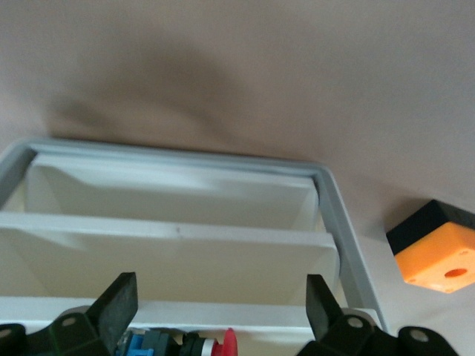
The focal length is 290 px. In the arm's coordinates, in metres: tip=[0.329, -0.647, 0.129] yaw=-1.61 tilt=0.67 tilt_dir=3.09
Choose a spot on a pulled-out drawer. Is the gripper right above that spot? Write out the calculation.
Pulled-out drawer: pixel (338, 215)
Spot straight below the gripper: (228, 144)
Offset right in the image: about 0.092 m
Offset up in the image: about -0.031 m
Image right, in the arm's axes = (cos(yaw), sin(yaw)) = (cos(-1.61), sin(-1.61)) = (-0.039, -0.999)
Image up, in the arm's axes = (-sin(yaw), cos(yaw)) = (0.999, -0.039)
Move = offset right * image right + offset up * image up = 0.092 * (-0.039, -0.999) + (-0.031) * (0.999, -0.039) = (-0.035, -0.091) m
New position = tip + move = (0.329, -0.647) + (-0.035, -0.091) = (0.294, -0.738) m
Distance to move = sqrt((-0.035)^2 + (-0.091)^2) = 0.097 m
Lined up (within 0.02 m)? 0.097 >= 0.02, so no
